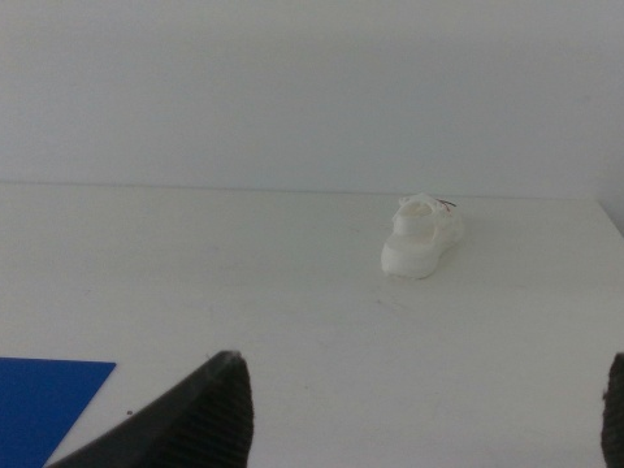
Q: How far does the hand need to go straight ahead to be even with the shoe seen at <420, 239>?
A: 35.7 cm more.
